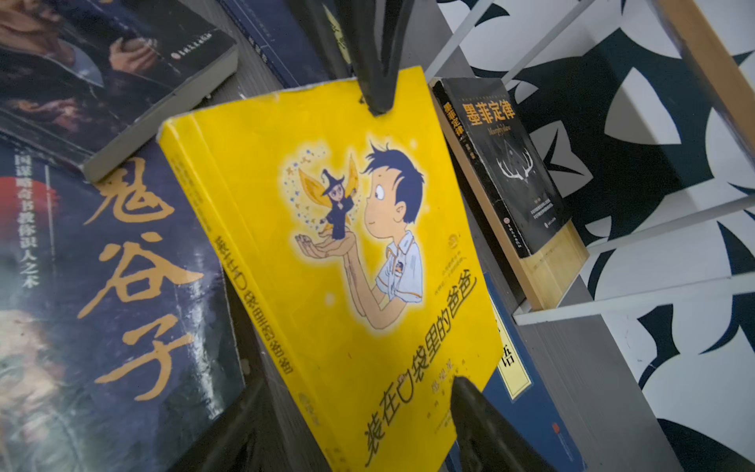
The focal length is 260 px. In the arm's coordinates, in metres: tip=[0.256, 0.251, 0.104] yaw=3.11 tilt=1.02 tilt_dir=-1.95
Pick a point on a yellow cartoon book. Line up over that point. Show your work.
Yellow cartoon book: pixel (321, 189)
Spot straight below the gripper: (327, 388)
Error right in the image ≈ -0.019 m
Error up in the image ≈ 0.074 m
Image right, in the arm's axes = (cos(yaw), sin(yaw)) = (cos(3.11), sin(3.11)) = (-1.000, 0.032)
Image up, in the arm's axes = (-sin(yaw), cos(yaw)) = (-0.032, -1.000)
Move = error right × image right + error up × image up = -0.019 × (-1.000, 0.032) + 0.074 × (-0.032, -1.000) = (0.017, -0.075) m
New position = tip + move = (0.256, 0.251) + (0.017, -0.075) = (0.273, 0.176) m
Length of the move = √(0.017² + (-0.075)²) = 0.077 m
Lined up to begin with (within 0.02 m)? 0.077 ≥ 0.02, so no
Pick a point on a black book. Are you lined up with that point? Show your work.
Black book: pixel (108, 66)
Spot straight below the gripper: (327, 388)
Error right in the image ≈ -0.129 m
Error up in the image ≈ 0.154 m
Image right, in the arm's axes = (cos(yaw), sin(yaw)) = (cos(3.11), sin(3.11)) = (-1.000, 0.032)
Image up, in the arm's axes = (-sin(yaw), cos(yaw)) = (-0.032, -1.000)
Move = error right × image right + error up × image up = -0.129 × (-1.000, 0.032) + 0.154 × (-0.032, -1.000) = (0.124, -0.158) m
New position = tip + move = (0.256, 0.251) + (0.124, -0.158) = (0.380, 0.093) m
Length of the move = √(0.124² + (-0.158)²) = 0.201 m
Lined up (within 0.02 m)? 0.201 ≥ 0.02, so no
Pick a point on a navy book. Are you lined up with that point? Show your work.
Navy book: pixel (122, 372)
Spot straight below the gripper: (327, 388)
Error right in the image ≈ -0.080 m
Error up in the image ≈ 0.007 m
Image right, in the arm's axes = (cos(yaw), sin(yaw)) = (cos(3.11), sin(3.11)) = (-1.000, 0.032)
Image up, in the arm's axes = (-sin(yaw), cos(yaw)) = (-0.032, -1.000)
Move = error right × image right + error up × image up = -0.080 × (-1.000, 0.032) + 0.007 × (-0.032, -1.000) = (0.080, -0.010) m
New position = tip + move = (0.256, 0.251) + (0.080, -0.010) = (0.336, 0.241) m
Length of the move = √(0.080² + (-0.010)²) = 0.081 m
Lined up (within 0.02 m)? 0.081 ≥ 0.02, so no
